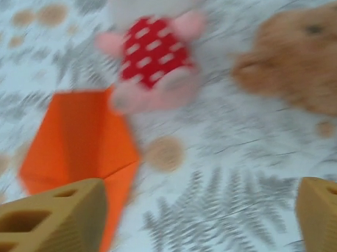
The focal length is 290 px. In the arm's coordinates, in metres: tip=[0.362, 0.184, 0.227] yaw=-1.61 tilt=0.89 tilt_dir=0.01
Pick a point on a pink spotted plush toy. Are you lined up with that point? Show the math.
Pink spotted plush toy: pixel (156, 41)
Spot straight below the gripper: (215, 212)
Error right in the image ≈ -0.054 m
Error up in the image ≈ 0.160 m
Image right, in the arm's axes = (cos(yaw), sin(yaw)) = (cos(-1.61), sin(-1.61)) = (-0.039, -0.999)
Image up, in the arm's axes = (-sin(yaw), cos(yaw)) = (0.999, -0.039)
Move = error right × image right + error up × image up = -0.054 × (-0.039, -0.999) + 0.160 × (0.999, -0.039) = (0.162, 0.048) m
Target = tip + move = (0.362, 0.184) + (0.162, 0.048) = (0.524, 0.232) m
Distance to move = √(0.162² + 0.048²) = 0.169 m
Lined up (within 0.02 m)? 0.169 ≥ 0.02, so no
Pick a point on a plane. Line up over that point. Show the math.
Plane: pixel (78, 141)
Spot straight below the gripper: (215, 212)
Error right in the image ≈ -0.141 m
Error up in the image ≈ 0.070 m
Image right, in the arm's axes = (cos(yaw), sin(yaw)) = (cos(-1.61), sin(-1.61)) = (-0.039, -0.999)
Image up, in the arm's axes = (-sin(yaw), cos(yaw)) = (0.999, -0.039)
Move = error right × image right + error up × image up = -0.141 × (-0.039, -0.999) + 0.070 × (0.999, -0.039) = (0.075, 0.138) m
Target = tip + move = (0.362, 0.184) + (0.075, 0.138) = (0.437, 0.322) m
Distance to move = √(0.075² + 0.138²) = 0.157 m
Already lined up (within 0.02 m)? 0.157 ≥ 0.02, so no
